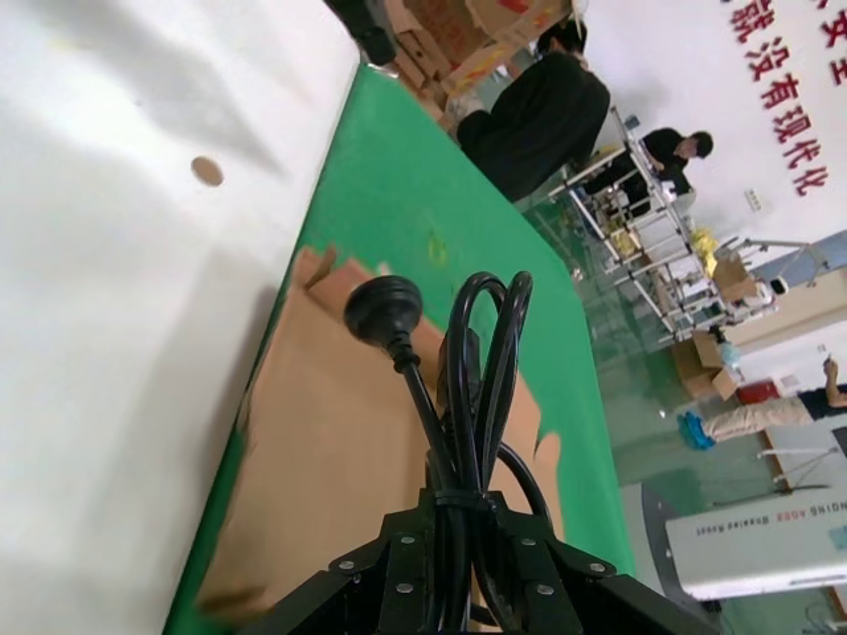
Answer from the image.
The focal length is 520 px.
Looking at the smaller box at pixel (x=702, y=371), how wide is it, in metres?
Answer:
Around 0.405 m
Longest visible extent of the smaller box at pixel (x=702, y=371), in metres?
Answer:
Around 0.571 m
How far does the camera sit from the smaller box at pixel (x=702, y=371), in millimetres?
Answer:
Around 4954 mm
